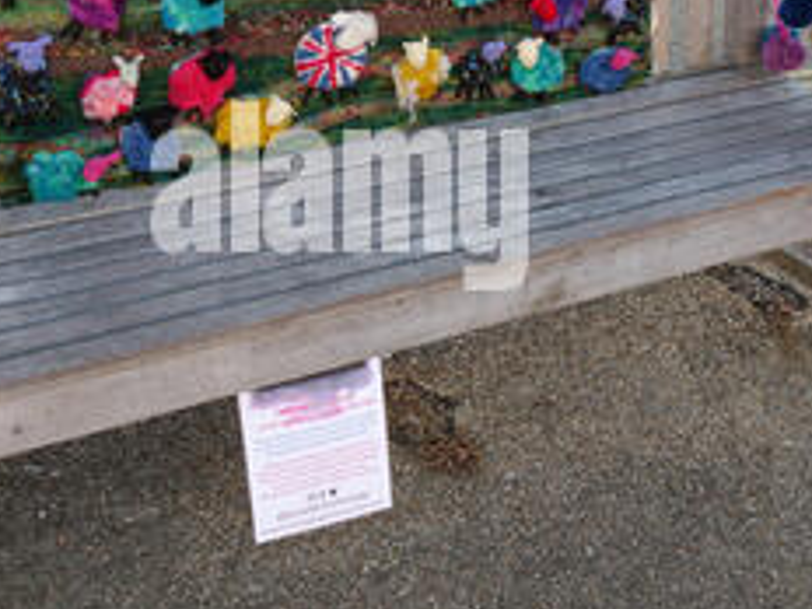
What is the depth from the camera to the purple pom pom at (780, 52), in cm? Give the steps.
Opposite edges: (779, 25), (779, 73)
Real span across the view ≈ 13.0 cm
Span in the image = 73 - 25 = 48 px
Focal length ≈ 1240 px
Depth = focal length · real span / span in the image = 1240 · 13.0 / 48 = 335.8 cm
